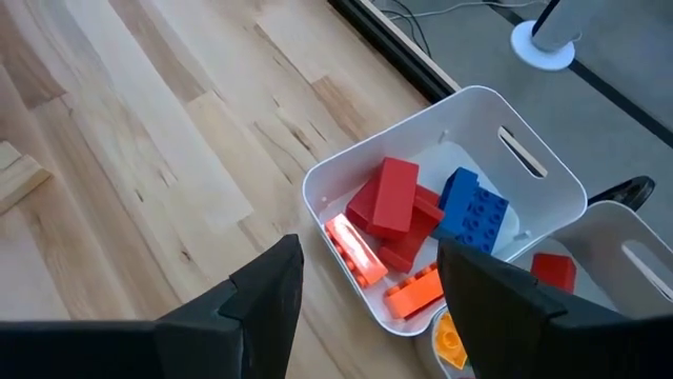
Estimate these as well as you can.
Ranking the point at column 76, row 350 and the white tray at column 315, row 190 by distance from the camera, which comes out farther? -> the white tray at column 315, row 190
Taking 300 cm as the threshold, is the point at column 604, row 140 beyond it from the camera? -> no
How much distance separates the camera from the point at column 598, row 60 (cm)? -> ~159.8 cm
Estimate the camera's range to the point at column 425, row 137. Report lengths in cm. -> ~33.0 cm
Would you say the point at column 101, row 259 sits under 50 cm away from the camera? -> yes
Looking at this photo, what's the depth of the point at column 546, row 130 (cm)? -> ~143.0 cm
